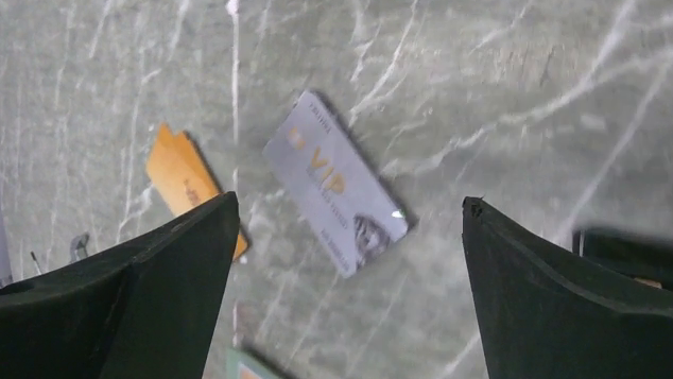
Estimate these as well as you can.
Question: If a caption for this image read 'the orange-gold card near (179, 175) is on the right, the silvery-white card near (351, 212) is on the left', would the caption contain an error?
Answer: Yes

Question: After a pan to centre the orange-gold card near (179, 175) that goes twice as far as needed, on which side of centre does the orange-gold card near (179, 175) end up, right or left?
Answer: Right

